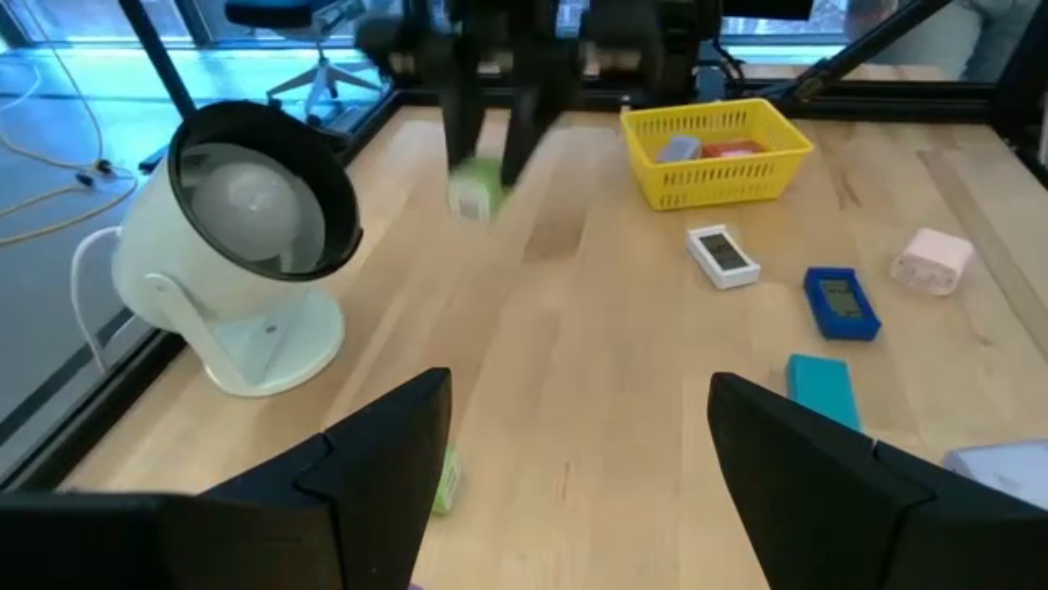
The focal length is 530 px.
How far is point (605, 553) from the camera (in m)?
0.282
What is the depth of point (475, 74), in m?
0.336
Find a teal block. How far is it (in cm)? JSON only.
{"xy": [816, 376], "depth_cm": 33.7}
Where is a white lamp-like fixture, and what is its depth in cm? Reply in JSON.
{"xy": [241, 222], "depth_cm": 29.7}
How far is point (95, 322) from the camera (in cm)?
174.7
